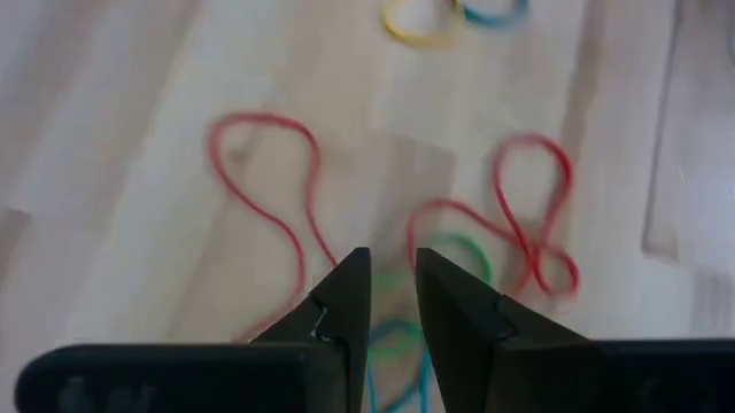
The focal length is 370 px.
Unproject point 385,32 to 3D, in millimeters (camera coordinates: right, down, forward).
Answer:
(10, -83, 177)

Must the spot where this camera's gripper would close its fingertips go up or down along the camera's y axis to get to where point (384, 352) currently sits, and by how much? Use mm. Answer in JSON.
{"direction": "down", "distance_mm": 40}

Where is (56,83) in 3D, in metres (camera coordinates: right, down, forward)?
(-0.138, -0.055, 0.166)

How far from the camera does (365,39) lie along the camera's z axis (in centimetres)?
17.6

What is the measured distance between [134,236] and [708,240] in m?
0.247

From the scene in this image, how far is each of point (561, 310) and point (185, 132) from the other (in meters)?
0.178

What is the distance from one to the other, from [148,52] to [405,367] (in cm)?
18.0

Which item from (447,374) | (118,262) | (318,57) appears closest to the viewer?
(447,374)

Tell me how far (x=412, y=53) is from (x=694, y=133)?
5.40 inches

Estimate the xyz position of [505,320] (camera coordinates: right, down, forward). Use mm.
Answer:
(25, 20, 66)

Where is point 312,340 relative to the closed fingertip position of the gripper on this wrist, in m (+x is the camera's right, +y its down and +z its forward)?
(-0.019, 0.002, -0.051)

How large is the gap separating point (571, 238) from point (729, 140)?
0.093 m

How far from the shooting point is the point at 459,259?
0.157 metres

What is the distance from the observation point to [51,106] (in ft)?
0.538

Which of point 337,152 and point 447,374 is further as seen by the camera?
point 337,152

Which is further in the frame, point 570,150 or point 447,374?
point 570,150

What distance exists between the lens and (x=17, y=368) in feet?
0.467

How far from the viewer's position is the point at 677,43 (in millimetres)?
182

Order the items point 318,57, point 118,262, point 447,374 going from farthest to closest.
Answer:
point 318,57, point 118,262, point 447,374

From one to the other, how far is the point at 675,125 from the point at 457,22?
0.373 ft

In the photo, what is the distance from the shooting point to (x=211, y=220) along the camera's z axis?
157mm

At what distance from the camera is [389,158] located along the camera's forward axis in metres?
0.165

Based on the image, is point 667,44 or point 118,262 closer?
point 118,262

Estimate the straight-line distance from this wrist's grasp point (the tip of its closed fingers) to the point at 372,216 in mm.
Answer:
53

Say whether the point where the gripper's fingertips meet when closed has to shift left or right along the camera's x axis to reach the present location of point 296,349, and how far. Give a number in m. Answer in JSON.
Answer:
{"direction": "left", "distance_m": 0.017}

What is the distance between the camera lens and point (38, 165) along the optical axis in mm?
158

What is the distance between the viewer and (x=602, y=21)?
18.3 cm
